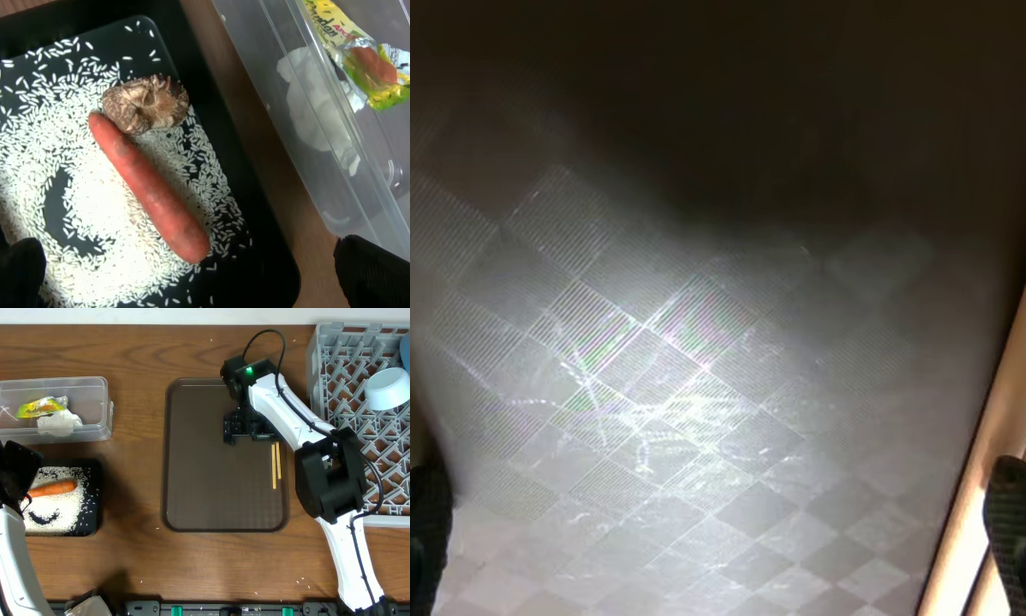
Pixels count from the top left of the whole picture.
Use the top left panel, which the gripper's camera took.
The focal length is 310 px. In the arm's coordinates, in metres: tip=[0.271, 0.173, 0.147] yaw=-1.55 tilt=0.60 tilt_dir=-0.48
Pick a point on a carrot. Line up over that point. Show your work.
Carrot: at (151, 187)
Going straight down, the gripper lands at: (126, 198)
Offset right in the image ≈ 0.013 m
Offset up in the image ≈ 0.011 m
Image right, in the arm's axes = (cos(yaw), sin(yaw)) = (cos(-1.55), sin(-1.55)) = (0.021, -1.000)
Image up, in the arm's axes = (-sin(yaw), cos(yaw)) = (1.000, 0.021)
Move = offset right * image right + offset up * image up = 0.013 * (0.021, -1.000) + 0.011 * (1.000, 0.021) = (0.011, -0.013) m
Target = tip + move = (0.271, 0.173) + (0.011, -0.013) = (0.282, 0.160) m
Length of the move = sqrt(0.011^2 + (-0.013)^2) = 0.017 m
Lined up already (within 0.02 m)? 0.017 < 0.02, so yes
